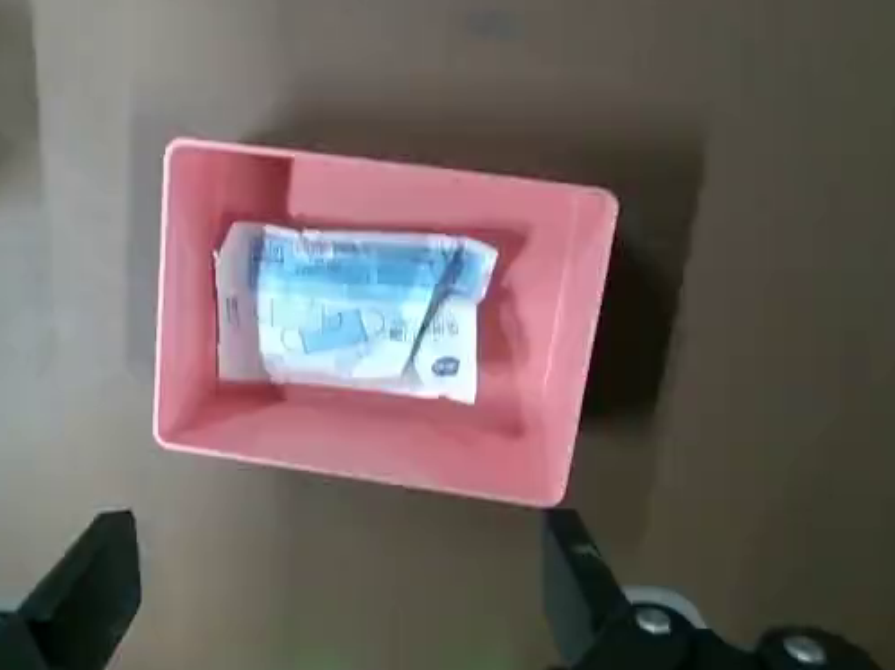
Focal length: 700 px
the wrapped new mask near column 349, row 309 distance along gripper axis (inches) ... 17.0
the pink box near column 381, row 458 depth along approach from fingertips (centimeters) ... 38.9
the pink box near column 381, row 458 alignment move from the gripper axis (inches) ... right 0.2 / down 5.6
